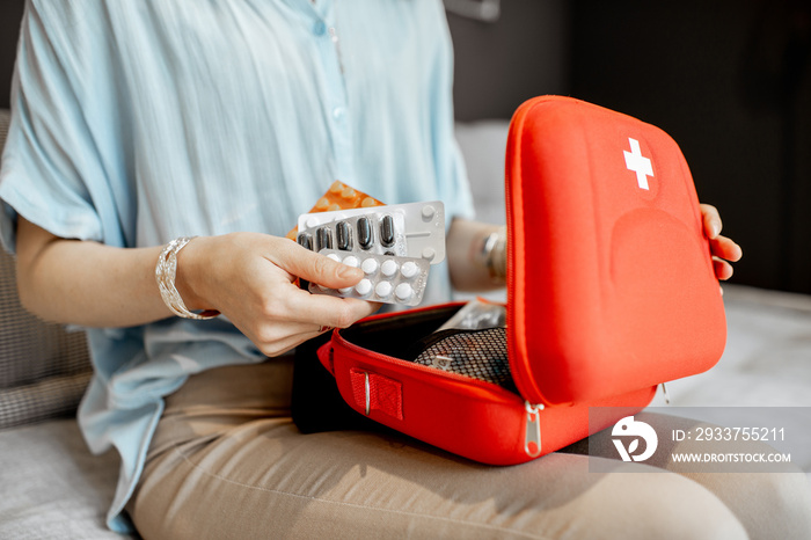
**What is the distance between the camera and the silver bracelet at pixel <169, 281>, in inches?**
21.5

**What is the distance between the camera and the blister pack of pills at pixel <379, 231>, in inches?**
20.7

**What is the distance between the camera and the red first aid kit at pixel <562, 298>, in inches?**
17.3

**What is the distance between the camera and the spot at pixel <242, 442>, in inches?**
23.9

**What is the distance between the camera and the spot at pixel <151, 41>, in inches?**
24.8

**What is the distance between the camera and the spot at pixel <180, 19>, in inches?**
24.5

